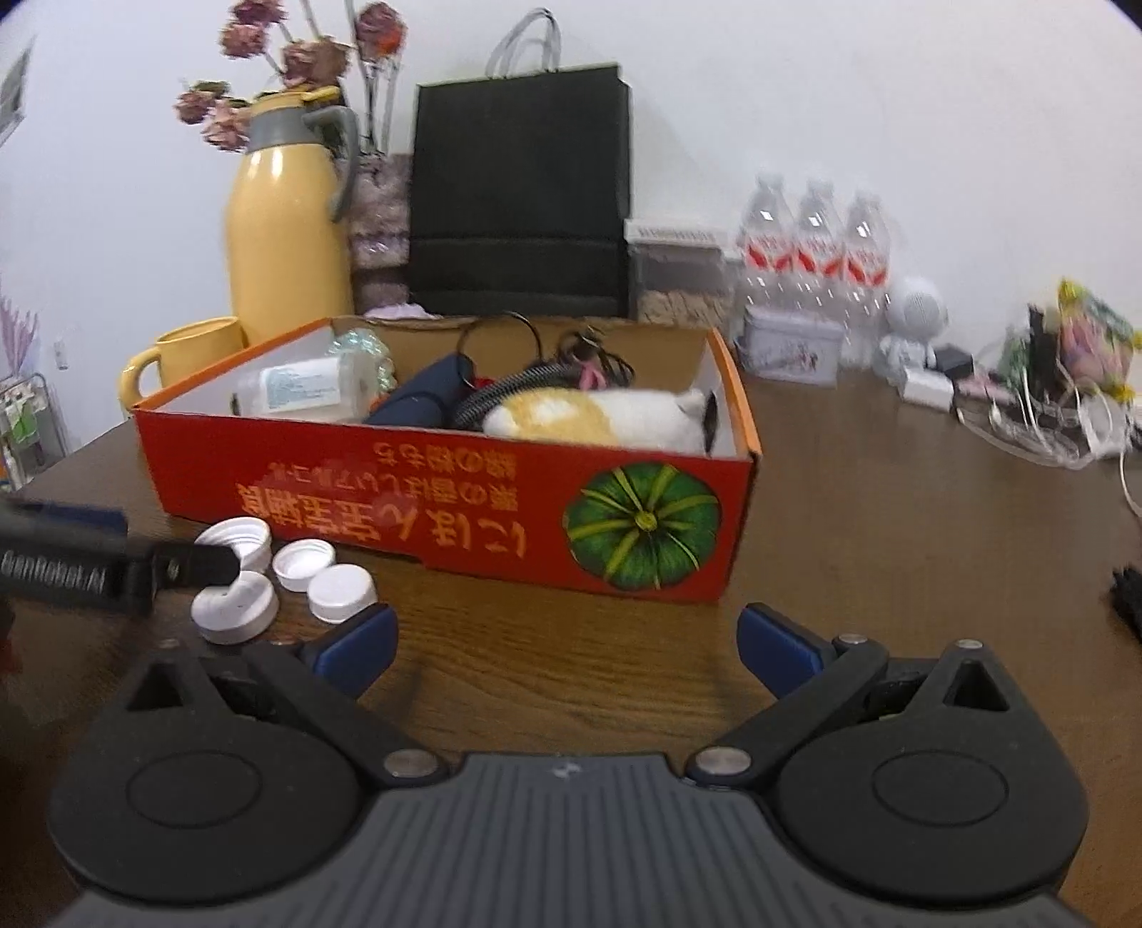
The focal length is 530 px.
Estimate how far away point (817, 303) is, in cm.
54.2
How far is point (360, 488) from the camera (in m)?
0.213
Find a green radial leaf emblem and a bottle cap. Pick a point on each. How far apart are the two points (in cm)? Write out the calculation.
Green radial leaf emblem: at (640, 527), depth ≈ 19.7 cm
Bottle cap: at (235, 613), depth ≈ 18.2 cm
Gap across the image ≈ 16.7 cm
Depth gap = 19.7 − 18.2 = 1.5 cm
Straight-line distance = √(gap across the image² + depth gap²) = √(16.7² + 1.5²) = 16.8 cm
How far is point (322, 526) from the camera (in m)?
0.229
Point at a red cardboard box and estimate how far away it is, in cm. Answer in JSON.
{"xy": [597, 520], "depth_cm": 19.9}
